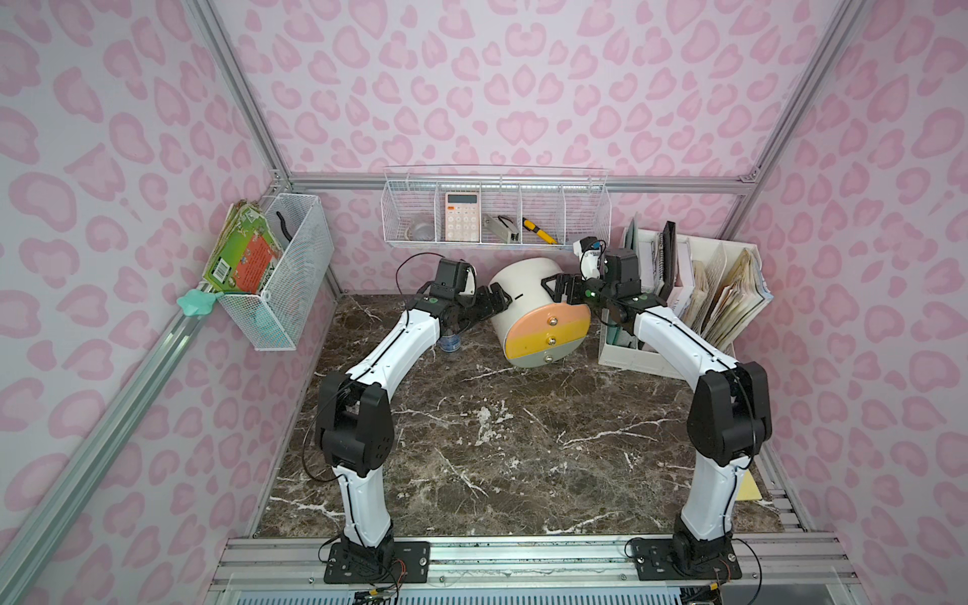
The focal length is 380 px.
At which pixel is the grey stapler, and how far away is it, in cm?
(499, 225), 102.2 cm
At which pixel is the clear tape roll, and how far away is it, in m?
(425, 231), 0.998 m
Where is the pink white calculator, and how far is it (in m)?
(461, 208), 0.966 m
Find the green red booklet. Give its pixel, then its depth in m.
(246, 252), 0.745 m
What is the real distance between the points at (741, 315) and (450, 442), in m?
0.756
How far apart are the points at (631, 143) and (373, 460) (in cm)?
89.4
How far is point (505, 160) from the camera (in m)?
0.951
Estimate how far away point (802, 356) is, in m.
0.866
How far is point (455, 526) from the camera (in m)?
0.797
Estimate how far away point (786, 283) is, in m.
0.909
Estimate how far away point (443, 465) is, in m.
0.879
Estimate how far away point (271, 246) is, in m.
0.823
